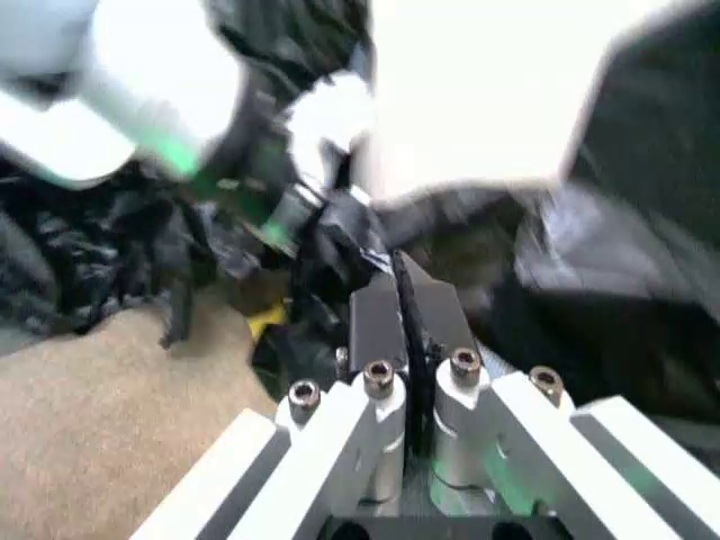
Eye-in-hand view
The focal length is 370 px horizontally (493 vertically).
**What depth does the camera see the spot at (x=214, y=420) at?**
About 22.4 inches.

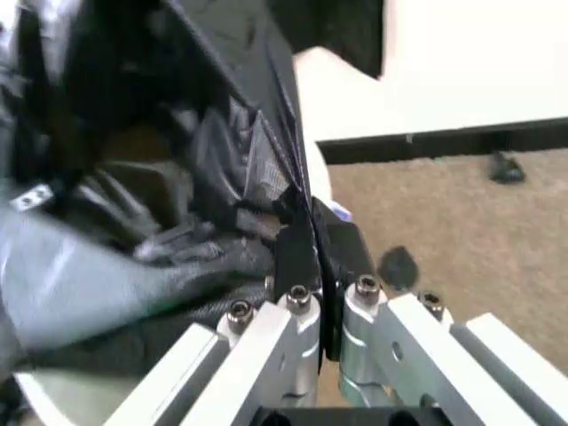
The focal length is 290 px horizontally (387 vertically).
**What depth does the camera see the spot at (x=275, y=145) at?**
About 5.4 inches.

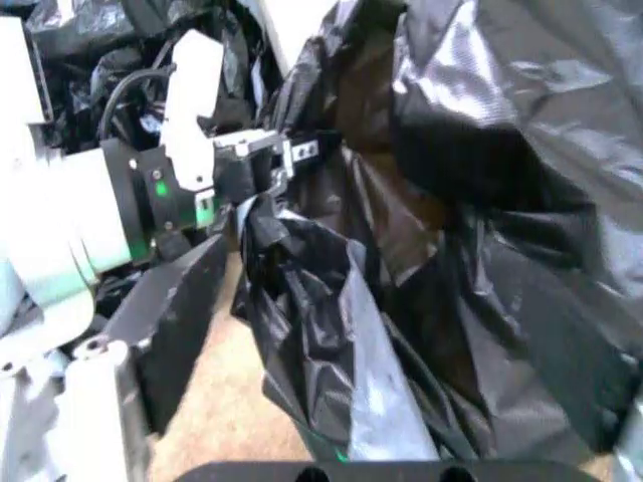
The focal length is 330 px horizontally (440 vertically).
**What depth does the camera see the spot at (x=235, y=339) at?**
About 25.9 inches.

